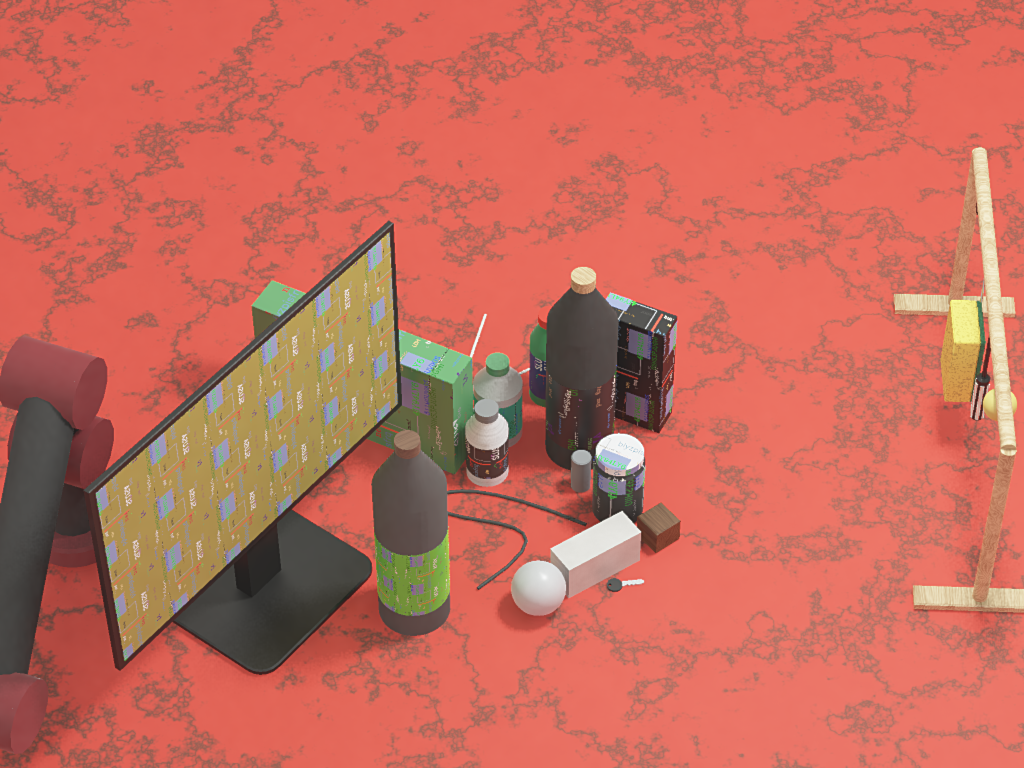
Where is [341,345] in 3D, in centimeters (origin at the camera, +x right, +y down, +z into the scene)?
(-20.0, -4.5, 331.2)

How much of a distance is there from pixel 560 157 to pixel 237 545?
917mm

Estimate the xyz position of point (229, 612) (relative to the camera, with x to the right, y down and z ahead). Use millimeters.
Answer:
(-343, 278, 3430)

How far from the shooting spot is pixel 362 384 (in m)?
3.40

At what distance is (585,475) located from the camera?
11.629 ft

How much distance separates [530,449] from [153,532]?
63.4 centimetres

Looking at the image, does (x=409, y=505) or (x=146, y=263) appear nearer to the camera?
(x=409, y=505)

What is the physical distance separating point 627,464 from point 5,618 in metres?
0.77

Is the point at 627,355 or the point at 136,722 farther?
the point at 627,355

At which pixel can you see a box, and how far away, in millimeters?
(644, 363), 3552 millimeters

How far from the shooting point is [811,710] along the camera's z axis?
334.3cm

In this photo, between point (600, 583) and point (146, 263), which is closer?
point (600, 583)

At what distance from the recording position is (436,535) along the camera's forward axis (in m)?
3.30

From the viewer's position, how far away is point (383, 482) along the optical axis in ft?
10.66

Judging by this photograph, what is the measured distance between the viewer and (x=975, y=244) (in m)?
3.87

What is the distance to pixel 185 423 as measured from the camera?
3.10 m

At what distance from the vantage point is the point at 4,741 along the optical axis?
3182 millimetres

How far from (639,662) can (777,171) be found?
882mm

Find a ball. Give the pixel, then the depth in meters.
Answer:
(538, 588), 3.391 meters
